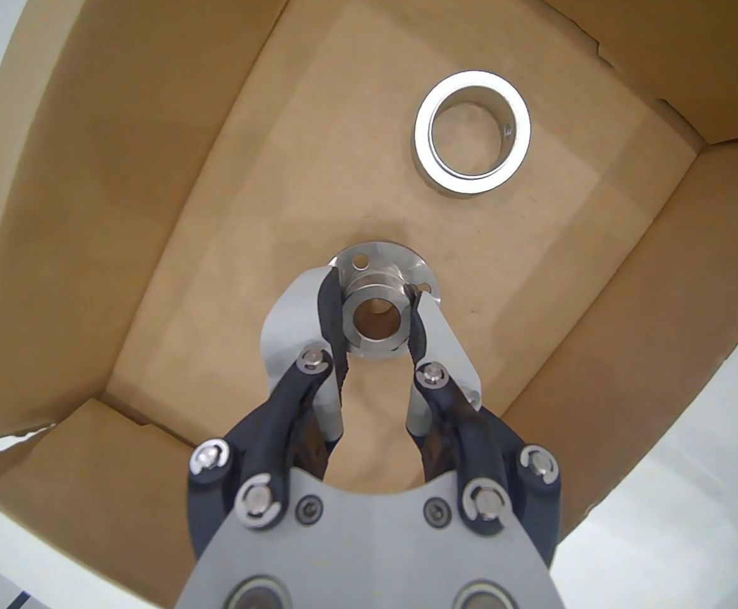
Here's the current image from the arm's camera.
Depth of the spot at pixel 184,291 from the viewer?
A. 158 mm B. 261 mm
A
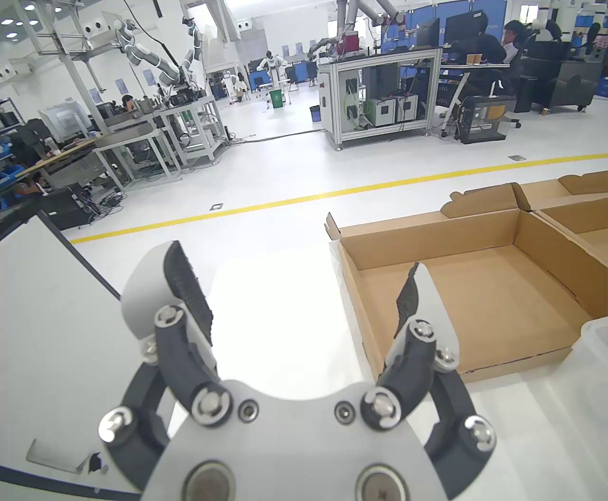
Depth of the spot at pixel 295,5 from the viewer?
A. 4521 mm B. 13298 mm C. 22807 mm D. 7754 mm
A
